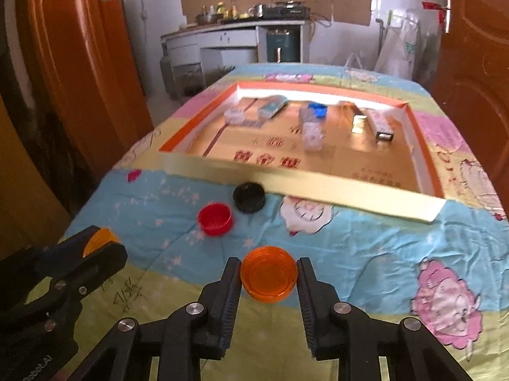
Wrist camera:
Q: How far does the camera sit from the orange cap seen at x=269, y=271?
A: Roughly 121 mm.
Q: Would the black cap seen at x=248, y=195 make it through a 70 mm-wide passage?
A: Yes.
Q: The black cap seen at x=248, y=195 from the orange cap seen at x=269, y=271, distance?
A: Roughly 102 mm.
